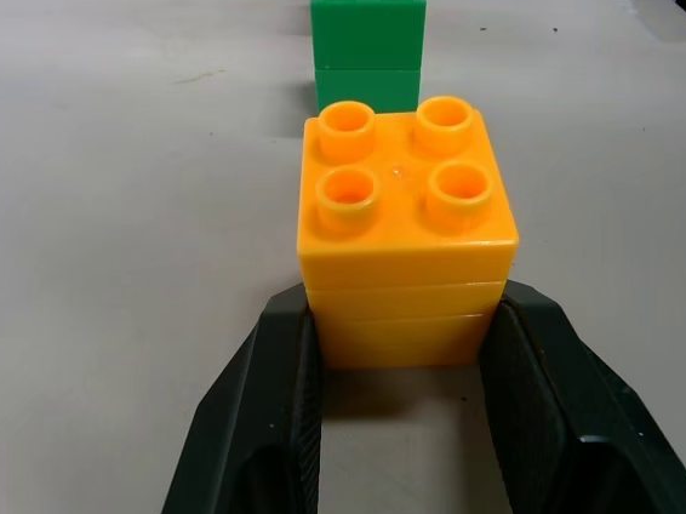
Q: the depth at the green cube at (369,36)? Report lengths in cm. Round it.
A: about 13 centimetres
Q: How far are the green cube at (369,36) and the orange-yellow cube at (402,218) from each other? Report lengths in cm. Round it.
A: about 8 centimetres
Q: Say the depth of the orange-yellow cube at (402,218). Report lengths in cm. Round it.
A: about 7 centimetres
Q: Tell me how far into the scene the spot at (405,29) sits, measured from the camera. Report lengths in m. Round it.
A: about 0.13 metres
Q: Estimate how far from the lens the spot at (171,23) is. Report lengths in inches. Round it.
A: about 8 inches
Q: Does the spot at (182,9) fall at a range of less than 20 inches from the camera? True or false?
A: true
